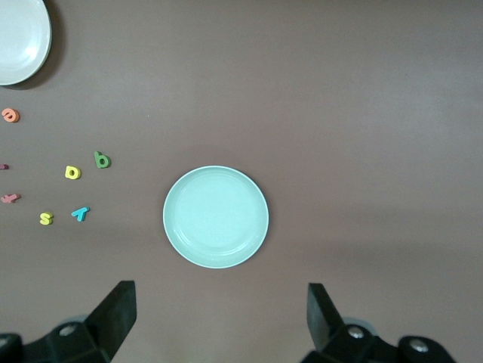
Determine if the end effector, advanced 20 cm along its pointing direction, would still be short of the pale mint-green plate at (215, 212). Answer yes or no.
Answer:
yes
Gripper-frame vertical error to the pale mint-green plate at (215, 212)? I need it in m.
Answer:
The gripper's vertical error to the pale mint-green plate at (215, 212), expressed in its own frame, is 0.044 m down.
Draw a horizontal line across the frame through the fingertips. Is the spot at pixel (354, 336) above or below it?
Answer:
In the frame, the spot at pixel (354, 336) is below the fingertips.
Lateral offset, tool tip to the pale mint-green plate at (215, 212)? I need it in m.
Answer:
Taken left-right from the claw, the pale mint-green plate at (215, 212) is located 0.039 m left.
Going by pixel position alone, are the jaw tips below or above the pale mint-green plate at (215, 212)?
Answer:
The jaw tips appear below the pale mint-green plate at (215, 212) in the frame.
